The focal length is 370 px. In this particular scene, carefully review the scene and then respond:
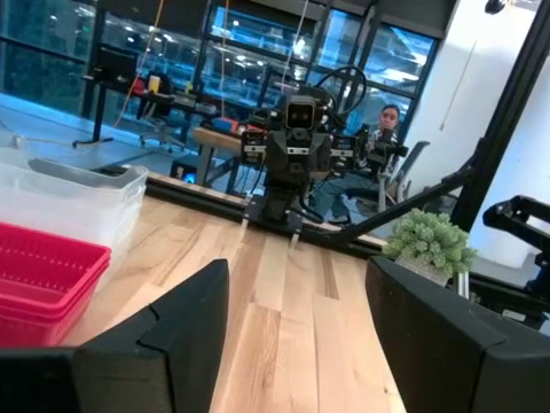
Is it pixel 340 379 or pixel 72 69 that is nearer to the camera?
pixel 340 379

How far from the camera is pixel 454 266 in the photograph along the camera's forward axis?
2.082ft

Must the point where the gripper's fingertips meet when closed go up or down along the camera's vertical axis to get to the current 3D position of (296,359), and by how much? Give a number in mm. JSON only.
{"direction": "down", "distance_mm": 147}

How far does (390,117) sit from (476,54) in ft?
4.532

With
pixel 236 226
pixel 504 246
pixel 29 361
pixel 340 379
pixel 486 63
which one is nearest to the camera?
pixel 29 361

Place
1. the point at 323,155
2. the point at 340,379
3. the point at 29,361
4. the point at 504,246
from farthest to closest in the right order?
the point at 504,246 → the point at 323,155 → the point at 340,379 → the point at 29,361

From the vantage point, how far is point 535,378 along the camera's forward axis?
0.049 m

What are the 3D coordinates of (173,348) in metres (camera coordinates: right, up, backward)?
(-0.017, -0.023, -0.060)

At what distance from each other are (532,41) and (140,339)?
2.682 feet

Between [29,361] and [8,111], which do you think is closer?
[29,361]

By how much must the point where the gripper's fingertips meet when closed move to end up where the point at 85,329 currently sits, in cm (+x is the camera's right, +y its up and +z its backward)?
(-19.2, -10.1, -24.4)

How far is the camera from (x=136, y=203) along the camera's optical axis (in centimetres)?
46.3

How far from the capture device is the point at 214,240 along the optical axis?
2.135 feet

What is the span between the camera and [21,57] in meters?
4.154

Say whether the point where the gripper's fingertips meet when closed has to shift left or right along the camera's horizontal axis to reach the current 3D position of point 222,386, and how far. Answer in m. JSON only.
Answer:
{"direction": "left", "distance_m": 0.055}

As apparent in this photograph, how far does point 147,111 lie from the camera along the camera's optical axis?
13.062 feet

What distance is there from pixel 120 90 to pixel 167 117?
23.78 inches

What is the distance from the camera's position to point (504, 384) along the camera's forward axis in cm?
5.5

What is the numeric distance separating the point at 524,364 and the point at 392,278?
40mm

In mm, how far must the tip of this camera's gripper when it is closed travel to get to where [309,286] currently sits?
492

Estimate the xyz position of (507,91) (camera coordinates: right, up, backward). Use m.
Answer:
(0.423, 0.210, -0.688)

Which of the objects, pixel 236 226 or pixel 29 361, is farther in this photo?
pixel 236 226

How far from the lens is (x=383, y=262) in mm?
102

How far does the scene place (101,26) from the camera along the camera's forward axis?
3912 millimetres

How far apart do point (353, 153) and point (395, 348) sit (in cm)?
52.9

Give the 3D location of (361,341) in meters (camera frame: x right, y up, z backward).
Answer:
(0.110, -0.173, -0.476)

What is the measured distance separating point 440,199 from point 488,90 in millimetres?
3809
